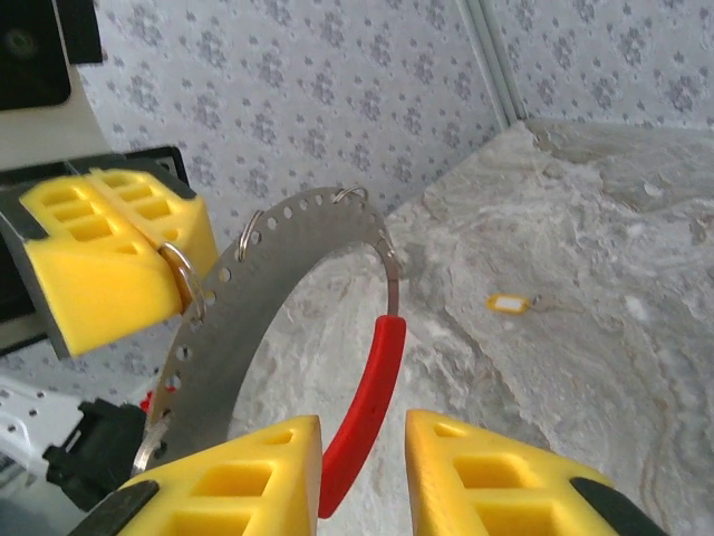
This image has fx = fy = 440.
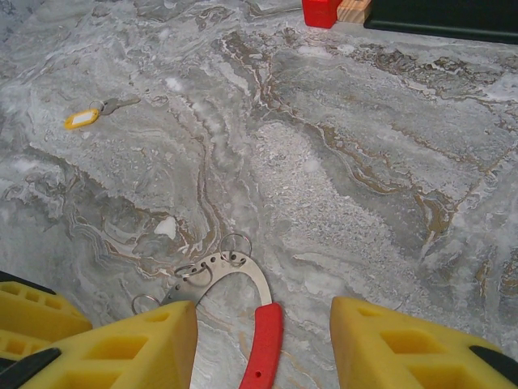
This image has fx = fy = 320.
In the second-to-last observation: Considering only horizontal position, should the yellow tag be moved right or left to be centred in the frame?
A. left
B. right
A
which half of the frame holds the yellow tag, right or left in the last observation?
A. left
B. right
A
